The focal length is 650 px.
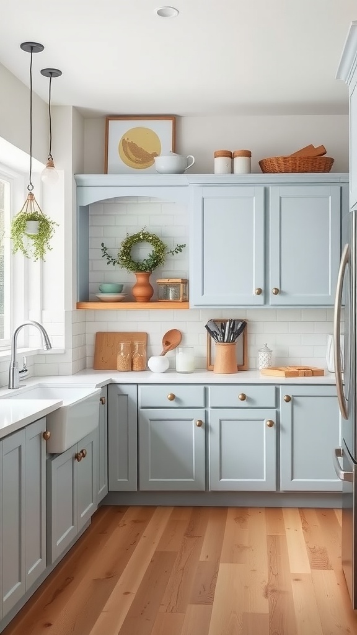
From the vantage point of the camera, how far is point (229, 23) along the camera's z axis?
10.3 ft

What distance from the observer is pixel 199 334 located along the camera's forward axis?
15.8 feet

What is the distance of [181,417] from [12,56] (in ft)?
7.88

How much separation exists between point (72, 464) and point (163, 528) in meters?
0.82

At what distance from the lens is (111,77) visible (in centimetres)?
390

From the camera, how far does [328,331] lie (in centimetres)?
472

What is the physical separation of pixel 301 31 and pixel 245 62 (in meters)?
0.48

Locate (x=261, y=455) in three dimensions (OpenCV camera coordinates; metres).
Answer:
(0.55, 0.91, 4.27)

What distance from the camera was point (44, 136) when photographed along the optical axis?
14.3 feet

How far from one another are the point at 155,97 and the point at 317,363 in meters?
2.19

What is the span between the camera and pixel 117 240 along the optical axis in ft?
15.8

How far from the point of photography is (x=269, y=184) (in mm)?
4410

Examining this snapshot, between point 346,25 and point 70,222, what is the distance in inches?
86.0

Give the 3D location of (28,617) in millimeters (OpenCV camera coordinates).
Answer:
(-641, 1287, 2770)

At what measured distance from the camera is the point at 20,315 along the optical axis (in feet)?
14.7

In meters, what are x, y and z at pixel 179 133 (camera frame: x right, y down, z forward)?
(0.01, -1.35, 4.74)

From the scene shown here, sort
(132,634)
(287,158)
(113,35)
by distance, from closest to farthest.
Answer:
(132,634)
(113,35)
(287,158)

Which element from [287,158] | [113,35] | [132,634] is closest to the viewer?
[132,634]

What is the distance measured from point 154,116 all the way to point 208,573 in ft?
10.2

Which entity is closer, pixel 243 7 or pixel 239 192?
pixel 243 7

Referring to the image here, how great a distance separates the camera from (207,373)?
15.1 ft

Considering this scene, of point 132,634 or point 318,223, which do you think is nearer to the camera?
point 132,634

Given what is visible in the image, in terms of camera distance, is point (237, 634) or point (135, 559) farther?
point (135, 559)
